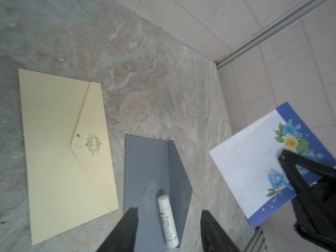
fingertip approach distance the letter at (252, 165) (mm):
68
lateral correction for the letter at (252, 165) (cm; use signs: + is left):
-9.8
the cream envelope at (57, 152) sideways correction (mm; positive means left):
163
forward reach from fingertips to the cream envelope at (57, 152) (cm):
11.6
